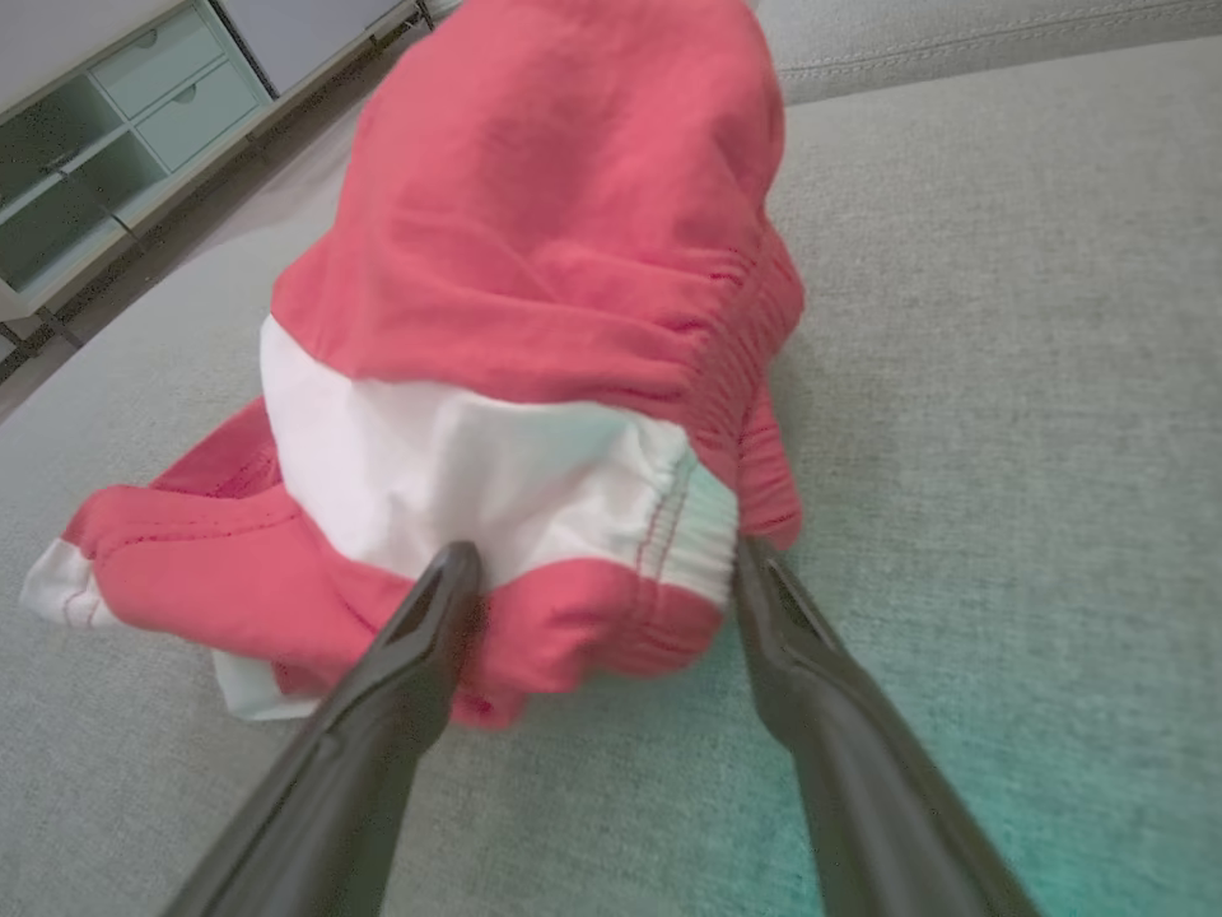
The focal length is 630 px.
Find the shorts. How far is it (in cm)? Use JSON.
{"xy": [546, 192], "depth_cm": 11.0}
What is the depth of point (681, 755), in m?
0.111
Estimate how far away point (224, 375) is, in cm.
27.8
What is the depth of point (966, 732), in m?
0.097
